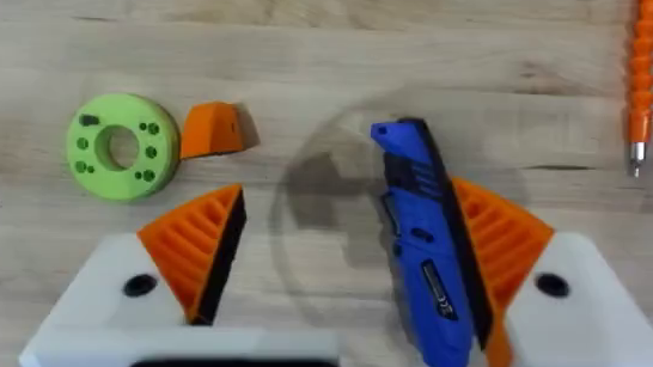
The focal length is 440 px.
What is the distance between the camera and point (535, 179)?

Point (535, 179) appears at a camera distance of 35.8 centimetres.

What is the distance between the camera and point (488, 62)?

Point (488, 62) appears at a camera distance of 35.0 centimetres.

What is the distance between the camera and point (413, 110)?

Point (413, 110) appears at a camera distance of 35.8 centimetres.

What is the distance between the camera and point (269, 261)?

Point (269, 261) appears at a camera distance of 38.0 centimetres.

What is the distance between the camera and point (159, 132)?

Point (159, 132) appears at a camera distance of 35.4 centimetres.

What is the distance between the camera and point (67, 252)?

Point (67, 252) appears at a camera distance of 39.1 centimetres.

